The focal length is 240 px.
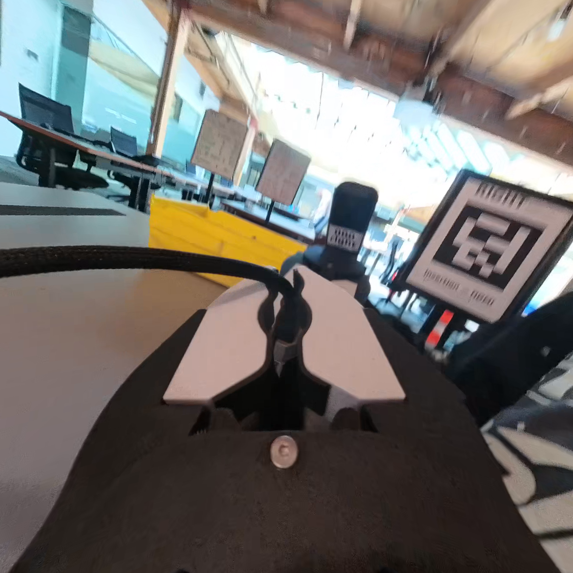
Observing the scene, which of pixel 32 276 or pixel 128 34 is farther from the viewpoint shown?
pixel 128 34

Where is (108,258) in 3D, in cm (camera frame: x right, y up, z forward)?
(-5.1, 0.8, 6.9)

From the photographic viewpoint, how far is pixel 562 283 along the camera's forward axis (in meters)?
3.80

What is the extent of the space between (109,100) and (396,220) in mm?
5805

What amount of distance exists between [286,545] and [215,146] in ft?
5.45

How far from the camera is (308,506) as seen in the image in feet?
0.14

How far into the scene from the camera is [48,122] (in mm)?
2220

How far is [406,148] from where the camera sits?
443.6 centimetres

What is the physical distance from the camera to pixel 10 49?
3.35 meters

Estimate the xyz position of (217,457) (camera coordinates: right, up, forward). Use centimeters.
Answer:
(-1.4, -3.5, 4.9)

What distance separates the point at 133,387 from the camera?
66 mm

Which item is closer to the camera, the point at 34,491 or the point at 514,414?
the point at 34,491

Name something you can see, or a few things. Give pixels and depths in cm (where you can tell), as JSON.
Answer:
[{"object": "yellow bin", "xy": [217, 235], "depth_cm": 40.4}, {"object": "cable", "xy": [124, 257]}]

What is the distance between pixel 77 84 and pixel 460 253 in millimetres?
6163

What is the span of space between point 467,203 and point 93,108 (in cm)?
603.2

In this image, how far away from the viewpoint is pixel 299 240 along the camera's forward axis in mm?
1969

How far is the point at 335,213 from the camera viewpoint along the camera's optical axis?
0.867ft

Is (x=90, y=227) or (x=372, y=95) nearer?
(x=90, y=227)
